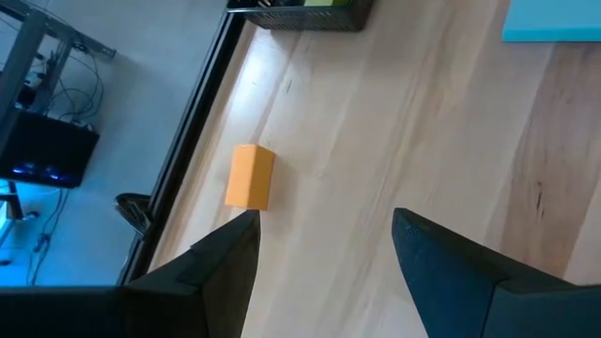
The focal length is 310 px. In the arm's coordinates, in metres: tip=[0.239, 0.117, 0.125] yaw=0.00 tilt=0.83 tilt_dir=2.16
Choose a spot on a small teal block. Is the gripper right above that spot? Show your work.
Small teal block: at (543, 20)
Going straight down, the gripper lands at: (416, 246)
Offset right in the image ≈ 0.102 m
Offset up in the image ≈ 0.141 m
Image right, in the arm's axes = (cos(yaw), sin(yaw)) = (cos(0.00), sin(0.00)) = (1.000, 0.000)
Image up, in the arm's axes = (-sin(yaw), cos(yaw)) = (0.000, 1.000)
Move = offset right · image right + offset up · image up = 0.102 · (1.000, 0.000) + 0.141 · (0.000, 1.000) = (0.102, 0.141) m
New position = tip + move = (0.239, 0.117) + (0.102, 0.141) = (0.341, 0.258) m
Distance to move = √(0.102² + 0.141²) = 0.174 m
Lined up (within 0.02 m)? 0.174 ≥ 0.02, so no
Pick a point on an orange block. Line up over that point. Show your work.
Orange block: at (247, 195)
Going straight down, the gripper lands at: (416, 246)
Offset right in the image ≈ -0.139 m
Offset up in the image ≈ 0.050 m
Image right, in the arm's axes = (cos(yaw), sin(yaw)) = (cos(0.00), sin(0.00)) = (1.000, 0.000)
Image up, in the arm's axes = (-sin(yaw), cos(yaw)) = (0.000, 1.000)
Move = offset right · image right + offset up · image up = -0.139 · (1.000, 0.000) + 0.050 · (0.000, 1.000) = (-0.139, 0.050) m
New position = tip + move = (0.239, 0.117) + (-0.139, 0.050) = (0.100, 0.167) m
Distance to move = √((-0.139)² + 0.050²) = 0.148 m
Already lined up (within 0.02 m)? 0.148 ≥ 0.02, so no
